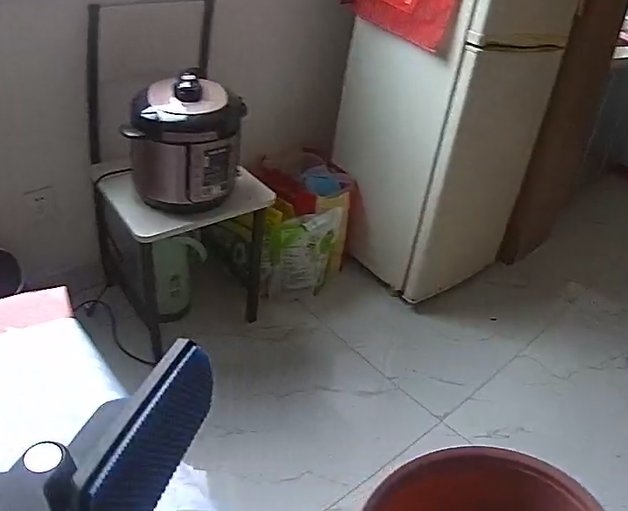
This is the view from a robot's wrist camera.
quick check: pixel 186,291 or pixel 227,127 closer to cam? Return JSON.
=> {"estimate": "pixel 227,127"}
Which lies at a shorter distance from the camera: pixel 337,314 or pixel 538,241? Return JSON.
=> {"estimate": "pixel 337,314"}
whats closer to the camera pixel 181,176 or pixel 510,218
Return JSON.
=> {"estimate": "pixel 181,176"}
How far is pixel 406,216 from me, looking through this camera in metres? Round it. Return JSON.
=> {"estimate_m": 1.6}
For the log: distance between pixel 181,176 and pixel 538,241 in metres? Round it. Return JSON.
=> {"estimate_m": 1.5}
Straight-line distance, pixel 227,127 to pixel 186,291 in metres? Round it. Return JSON.
=> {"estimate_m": 0.6}
